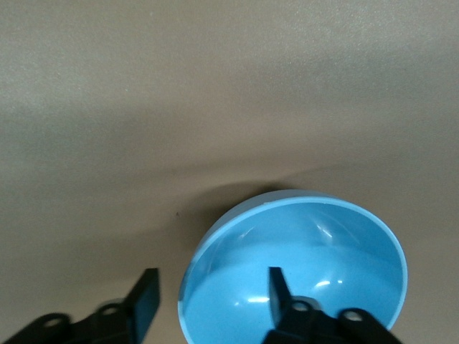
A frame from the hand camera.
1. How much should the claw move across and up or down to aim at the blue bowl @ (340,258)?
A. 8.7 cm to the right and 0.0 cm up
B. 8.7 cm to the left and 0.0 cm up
A.
